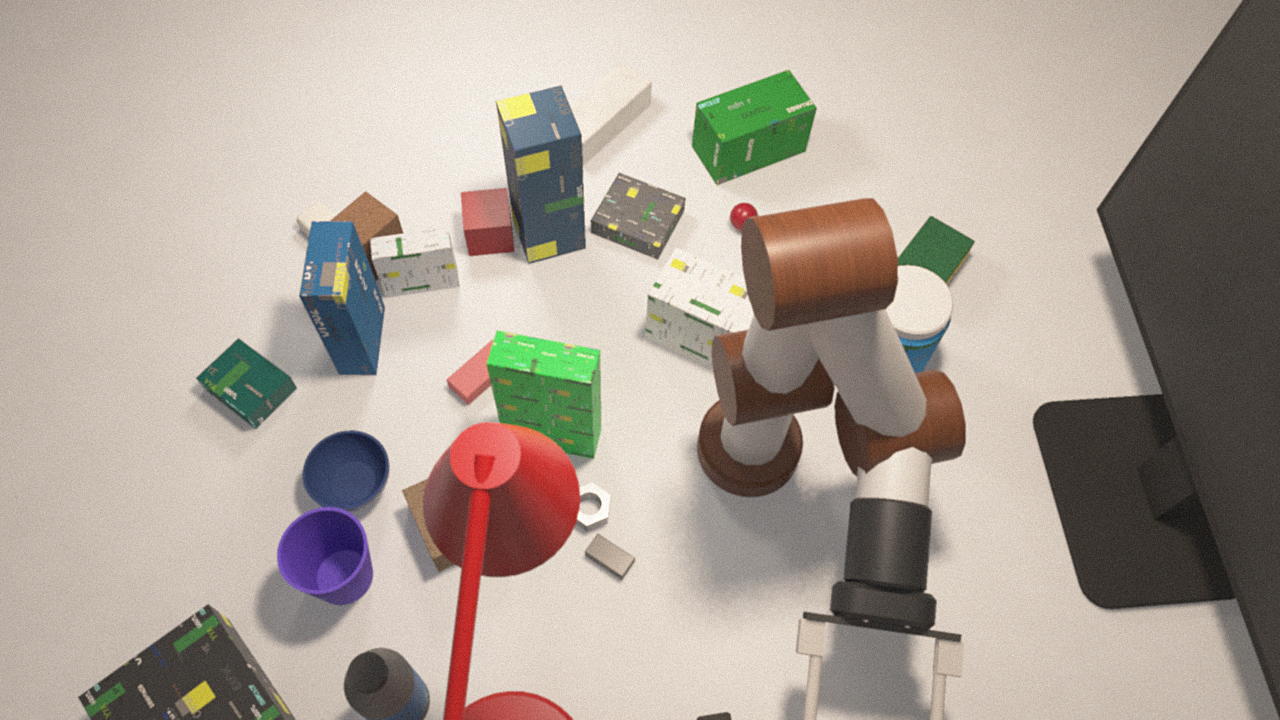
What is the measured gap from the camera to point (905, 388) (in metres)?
0.81

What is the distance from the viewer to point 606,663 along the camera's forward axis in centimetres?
95.1

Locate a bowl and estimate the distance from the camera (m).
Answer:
(346, 470), 1.029 m

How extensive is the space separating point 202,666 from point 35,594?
21.5 centimetres

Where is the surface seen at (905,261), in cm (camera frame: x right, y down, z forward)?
(29.3, -10.9, 112.9)

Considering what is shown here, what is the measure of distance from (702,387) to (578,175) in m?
0.26

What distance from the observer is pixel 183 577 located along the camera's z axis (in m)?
0.98

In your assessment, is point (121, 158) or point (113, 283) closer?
point (113, 283)

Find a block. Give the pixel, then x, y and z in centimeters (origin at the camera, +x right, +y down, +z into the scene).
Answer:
[609, 556], at (-2.9, 18.9, 98.5)

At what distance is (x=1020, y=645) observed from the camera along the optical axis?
96.9 centimetres

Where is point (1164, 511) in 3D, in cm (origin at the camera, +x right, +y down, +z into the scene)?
(51.3, 14.8, 100.1)

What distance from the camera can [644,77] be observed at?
1.24 m

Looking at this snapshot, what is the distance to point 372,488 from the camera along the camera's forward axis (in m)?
1.02

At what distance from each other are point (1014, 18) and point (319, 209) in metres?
0.93

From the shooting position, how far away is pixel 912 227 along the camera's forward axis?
119.3cm

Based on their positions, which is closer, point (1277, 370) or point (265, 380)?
point (1277, 370)

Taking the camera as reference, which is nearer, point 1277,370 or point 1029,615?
point 1277,370

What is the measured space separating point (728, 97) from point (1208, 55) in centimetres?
49.0

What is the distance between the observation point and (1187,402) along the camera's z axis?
3.068ft
